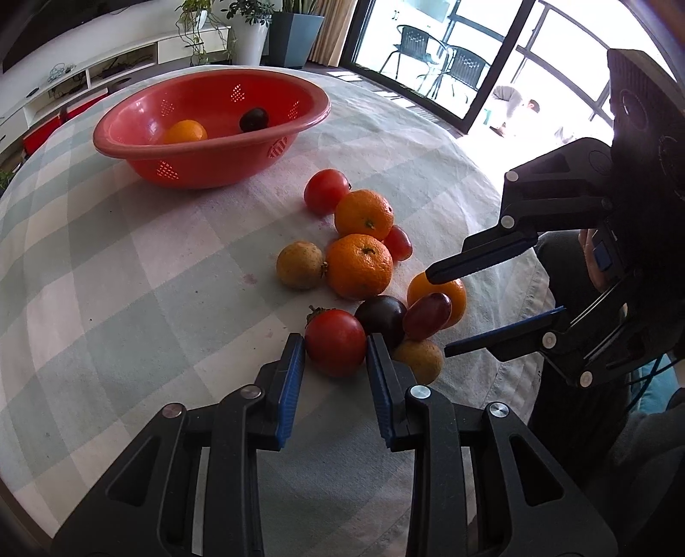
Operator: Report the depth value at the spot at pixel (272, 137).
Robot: Roughly 13.1 centimeters
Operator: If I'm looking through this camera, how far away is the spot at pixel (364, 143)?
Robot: Roughly 26.1 centimeters
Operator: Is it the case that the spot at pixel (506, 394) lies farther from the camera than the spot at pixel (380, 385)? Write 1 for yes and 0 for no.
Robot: 1
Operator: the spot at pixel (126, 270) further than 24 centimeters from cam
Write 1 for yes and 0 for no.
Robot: 0
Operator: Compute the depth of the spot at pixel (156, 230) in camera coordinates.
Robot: Roughly 14.9 centimeters
